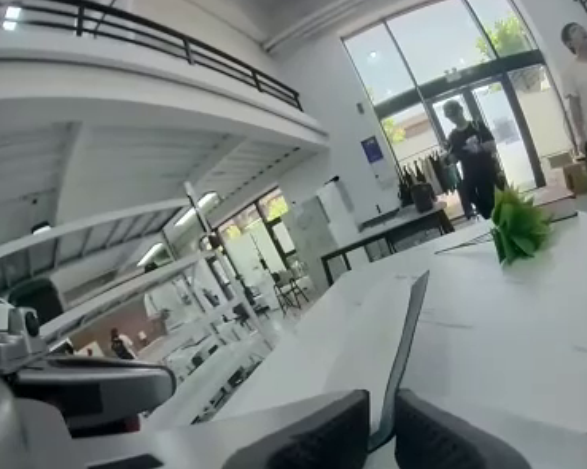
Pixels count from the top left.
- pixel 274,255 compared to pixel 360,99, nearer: pixel 360,99
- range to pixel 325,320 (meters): 0.5
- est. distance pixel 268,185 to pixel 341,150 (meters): 1.8
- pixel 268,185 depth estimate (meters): 5.7
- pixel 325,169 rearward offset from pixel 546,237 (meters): 4.7
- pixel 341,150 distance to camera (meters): 4.8
